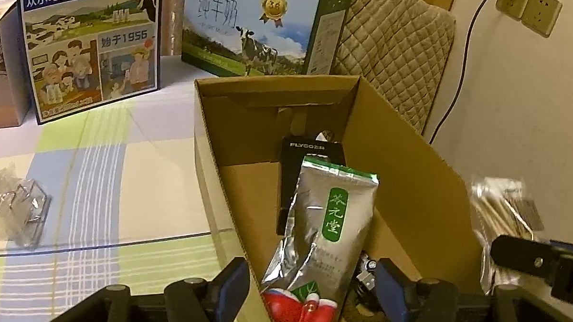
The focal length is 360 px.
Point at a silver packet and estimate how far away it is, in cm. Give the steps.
Location: (328, 229)
Opposite edges: (280, 241), (356, 266)
Size in pixels = √((356 - 280)² + (266 - 241)²) = 80 px
Physical size ≈ 7.8 cm
Distance from the camera = focal length · physical size / size in pixels = 360 · 7.8 / 80 = 35.1 cm
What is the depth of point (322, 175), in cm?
37.2
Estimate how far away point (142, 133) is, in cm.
47.8
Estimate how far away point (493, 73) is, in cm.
77.0
